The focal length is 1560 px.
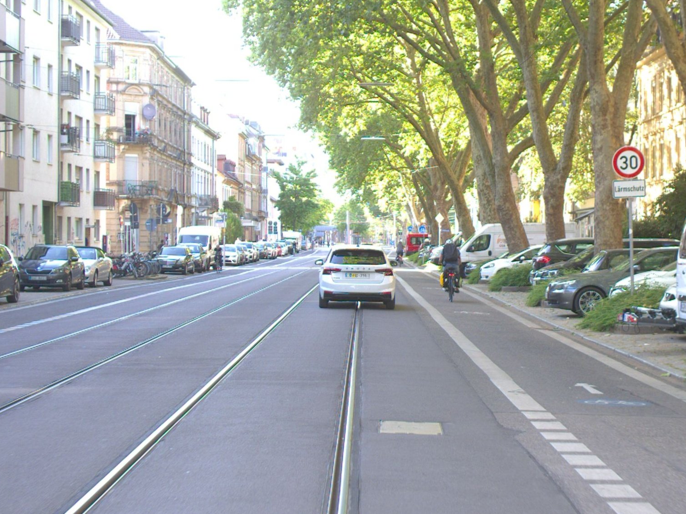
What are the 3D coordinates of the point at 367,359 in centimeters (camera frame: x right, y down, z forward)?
(31, 127, 1927)

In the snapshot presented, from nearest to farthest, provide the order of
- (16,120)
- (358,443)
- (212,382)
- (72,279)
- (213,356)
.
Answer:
(358,443), (212,382), (213,356), (72,279), (16,120)

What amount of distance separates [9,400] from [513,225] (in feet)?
179

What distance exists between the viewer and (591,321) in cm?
2863

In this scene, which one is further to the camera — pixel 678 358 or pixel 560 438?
pixel 678 358

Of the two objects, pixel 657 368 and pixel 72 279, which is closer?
pixel 657 368

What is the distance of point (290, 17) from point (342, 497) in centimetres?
5486

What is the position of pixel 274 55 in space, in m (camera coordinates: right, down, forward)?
(-3.45, -10.19, 79.18)

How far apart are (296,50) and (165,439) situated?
5979cm

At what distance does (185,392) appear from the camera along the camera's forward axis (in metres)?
15.5

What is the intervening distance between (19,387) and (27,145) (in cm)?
4865

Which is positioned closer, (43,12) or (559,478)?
(559,478)

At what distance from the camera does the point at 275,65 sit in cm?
7956

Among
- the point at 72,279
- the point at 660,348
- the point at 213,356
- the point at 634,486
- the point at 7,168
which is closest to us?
the point at 634,486

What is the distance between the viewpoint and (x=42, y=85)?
70394mm

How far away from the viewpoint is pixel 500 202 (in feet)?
234

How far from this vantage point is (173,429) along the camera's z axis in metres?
12.5

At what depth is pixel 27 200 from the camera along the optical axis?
221 ft

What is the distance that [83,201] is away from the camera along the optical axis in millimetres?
77608

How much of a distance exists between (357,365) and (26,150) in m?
50.6

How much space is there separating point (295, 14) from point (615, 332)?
38.5 meters

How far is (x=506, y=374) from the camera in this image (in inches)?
706

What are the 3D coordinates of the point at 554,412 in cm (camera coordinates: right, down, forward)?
(190, 139, 1397)
